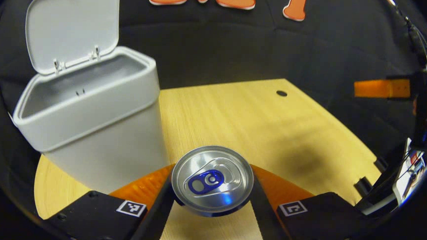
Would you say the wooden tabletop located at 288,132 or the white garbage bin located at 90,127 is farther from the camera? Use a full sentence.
Of the wooden tabletop located at 288,132 and the white garbage bin located at 90,127, the one sitting further away is the wooden tabletop.
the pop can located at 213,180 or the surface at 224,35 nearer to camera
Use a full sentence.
Between the pop can located at 213,180 and the surface at 224,35, the one closer to the camera is the pop can located at 213,180.
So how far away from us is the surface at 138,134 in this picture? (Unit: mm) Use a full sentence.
Measured from the camera, the surface at 138,134 is 217mm away.
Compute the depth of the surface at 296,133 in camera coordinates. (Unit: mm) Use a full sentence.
The surface at 296,133 lies at roughly 512mm from the camera.
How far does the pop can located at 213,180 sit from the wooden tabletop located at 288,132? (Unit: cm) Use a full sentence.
The Euclidean distance from the wooden tabletop located at 288,132 to the pop can located at 213,180 measures 48.0cm.
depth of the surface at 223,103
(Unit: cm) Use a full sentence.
The camera sees the surface at 223,103 at a depth of 63.3cm.
